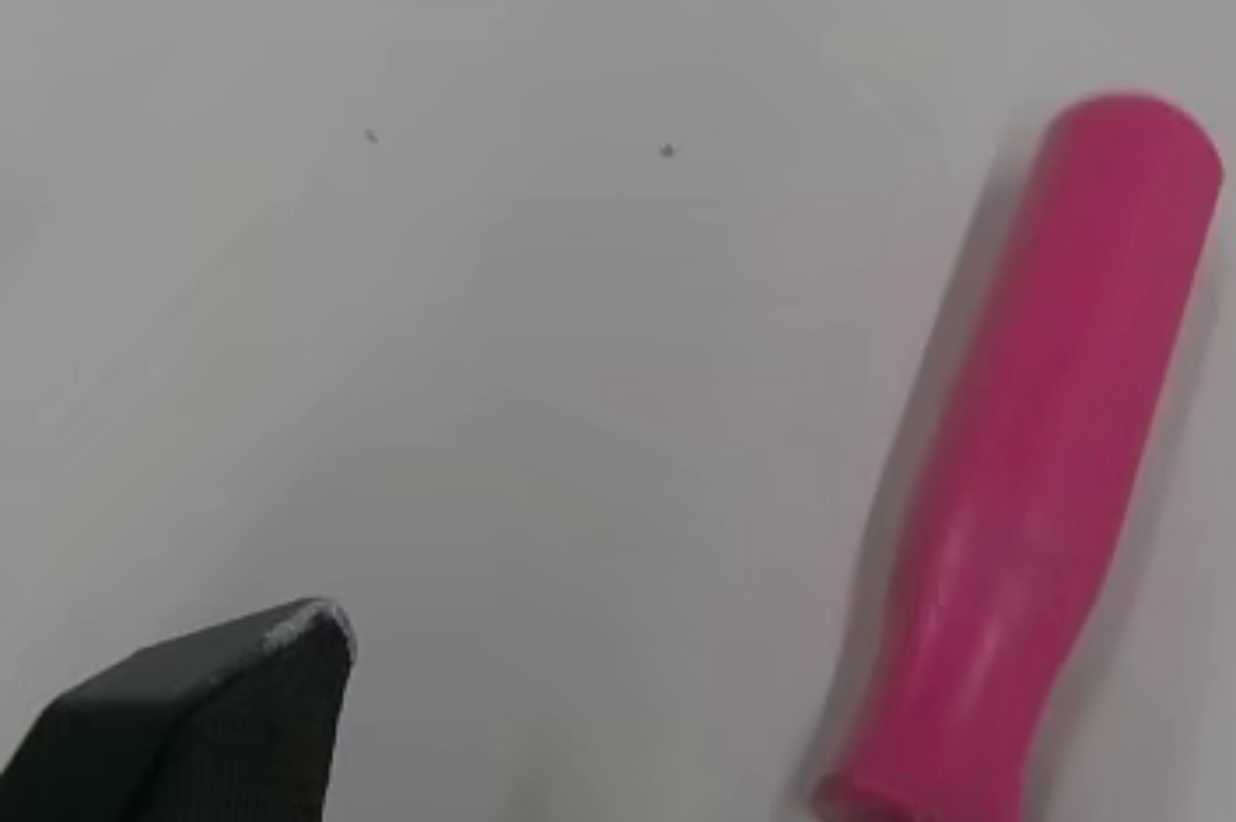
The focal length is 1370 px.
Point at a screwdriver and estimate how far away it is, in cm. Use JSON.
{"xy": [1020, 494], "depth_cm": 13.9}
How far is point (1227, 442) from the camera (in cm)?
15.8
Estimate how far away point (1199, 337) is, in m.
0.163
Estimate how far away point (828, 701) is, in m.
0.142
